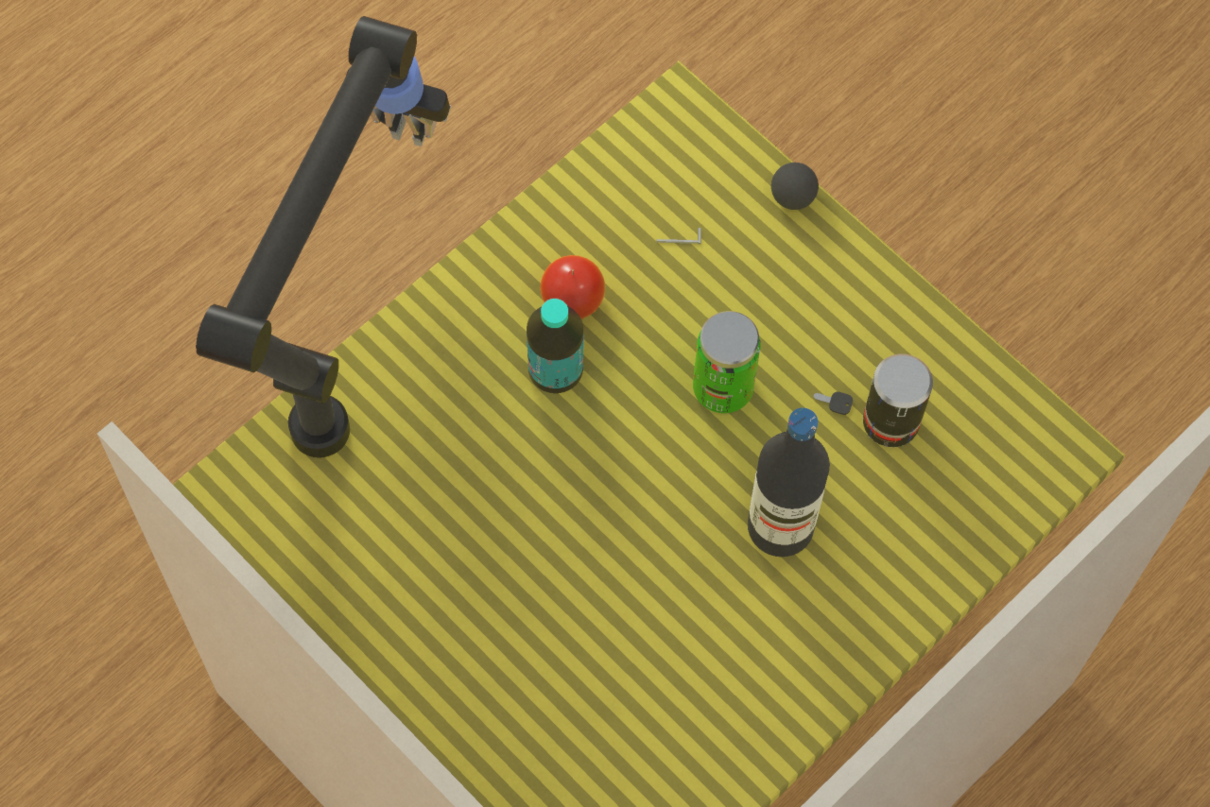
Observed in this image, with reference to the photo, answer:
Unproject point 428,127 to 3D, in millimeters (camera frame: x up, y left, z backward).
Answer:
(306, 195, -2711)

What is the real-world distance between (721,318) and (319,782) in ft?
3.026

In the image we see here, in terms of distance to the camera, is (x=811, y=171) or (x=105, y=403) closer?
(x=811, y=171)

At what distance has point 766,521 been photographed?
268.0 centimetres

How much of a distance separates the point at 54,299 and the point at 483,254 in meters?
1.030

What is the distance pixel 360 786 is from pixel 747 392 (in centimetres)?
65.9

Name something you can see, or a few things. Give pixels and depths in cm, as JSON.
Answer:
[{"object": "can", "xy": [897, 400], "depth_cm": 270.6}, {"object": "ball", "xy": [794, 185], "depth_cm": 289.1}]

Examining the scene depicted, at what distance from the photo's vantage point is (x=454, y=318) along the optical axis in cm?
287.6

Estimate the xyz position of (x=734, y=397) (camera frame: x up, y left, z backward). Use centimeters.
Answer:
(0.7, -14.8, -278.6)

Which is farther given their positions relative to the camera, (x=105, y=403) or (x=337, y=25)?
(x=337, y=25)

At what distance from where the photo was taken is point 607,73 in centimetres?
384.7

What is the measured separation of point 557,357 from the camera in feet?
9.015

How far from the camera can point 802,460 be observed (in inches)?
100.56

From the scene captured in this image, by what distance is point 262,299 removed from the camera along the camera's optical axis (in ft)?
7.717

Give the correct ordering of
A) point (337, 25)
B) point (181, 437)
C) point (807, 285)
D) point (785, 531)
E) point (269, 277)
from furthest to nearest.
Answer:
point (337, 25), point (181, 437), point (807, 285), point (785, 531), point (269, 277)

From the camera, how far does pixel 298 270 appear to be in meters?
3.703

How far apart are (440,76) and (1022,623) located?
1736 millimetres

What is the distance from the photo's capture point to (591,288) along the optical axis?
111.21 inches
